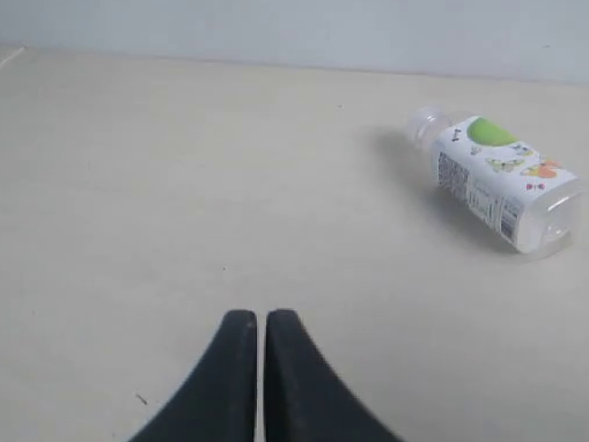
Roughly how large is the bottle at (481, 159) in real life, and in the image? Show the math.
Real size ≈ 18.0 cm
Edge pixels: (420, 109), (572, 234)
Size in pixels = √((572 − 420)² + (234 − 109)²) = 197 px
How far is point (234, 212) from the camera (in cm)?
58.8
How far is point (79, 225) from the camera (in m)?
0.626
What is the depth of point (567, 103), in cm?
59.5
